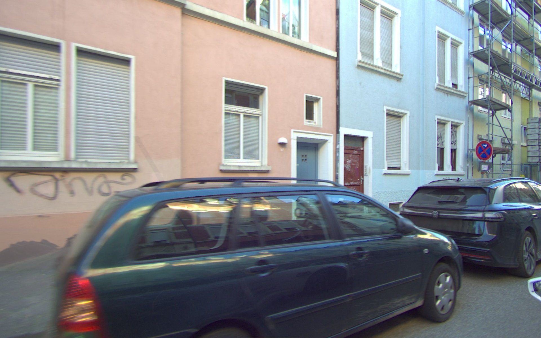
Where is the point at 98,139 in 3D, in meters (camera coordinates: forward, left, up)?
(5.04, 3.16, 0.55)

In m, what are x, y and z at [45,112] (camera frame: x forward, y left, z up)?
(4.76, 3.90, 0.96)

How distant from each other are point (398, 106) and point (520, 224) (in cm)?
620

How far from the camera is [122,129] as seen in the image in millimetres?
5264

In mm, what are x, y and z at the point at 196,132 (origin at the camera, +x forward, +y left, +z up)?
(6056, 1656, 815)

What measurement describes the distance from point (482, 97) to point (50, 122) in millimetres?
14276

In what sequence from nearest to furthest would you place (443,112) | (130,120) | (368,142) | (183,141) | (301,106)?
1. (130,120)
2. (183,141)
3. (301,106)
4. (368,142)
5. (443,112)

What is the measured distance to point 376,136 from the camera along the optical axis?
30.7 ft

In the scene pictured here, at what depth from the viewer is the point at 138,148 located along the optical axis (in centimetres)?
527

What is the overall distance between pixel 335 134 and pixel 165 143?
479 centimetres

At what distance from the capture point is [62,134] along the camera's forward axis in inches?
183

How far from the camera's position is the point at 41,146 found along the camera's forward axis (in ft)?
15.4

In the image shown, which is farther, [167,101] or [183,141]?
[183,141]

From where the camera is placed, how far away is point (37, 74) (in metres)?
4.60

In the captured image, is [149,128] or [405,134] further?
[405,134]

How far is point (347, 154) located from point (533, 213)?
488 cm

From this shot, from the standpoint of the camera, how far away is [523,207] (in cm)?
468

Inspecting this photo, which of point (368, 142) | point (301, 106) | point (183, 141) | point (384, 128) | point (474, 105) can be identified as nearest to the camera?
point (183, 141)

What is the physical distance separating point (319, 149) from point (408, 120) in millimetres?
4393

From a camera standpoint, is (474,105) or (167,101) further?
(474,105)

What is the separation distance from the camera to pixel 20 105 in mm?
4560

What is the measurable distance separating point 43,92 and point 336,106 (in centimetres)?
679

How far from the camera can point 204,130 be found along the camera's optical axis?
6.11 m
